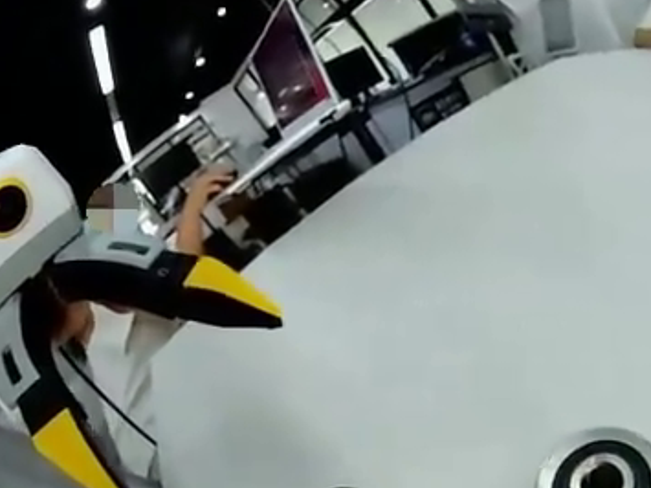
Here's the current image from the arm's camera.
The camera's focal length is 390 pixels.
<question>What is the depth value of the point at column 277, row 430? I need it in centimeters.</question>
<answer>20.0</answer>
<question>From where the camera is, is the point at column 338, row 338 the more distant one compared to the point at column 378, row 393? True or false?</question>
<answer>true</answer>
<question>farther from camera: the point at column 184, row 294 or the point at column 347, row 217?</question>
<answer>point at column 347, row 217</answer>
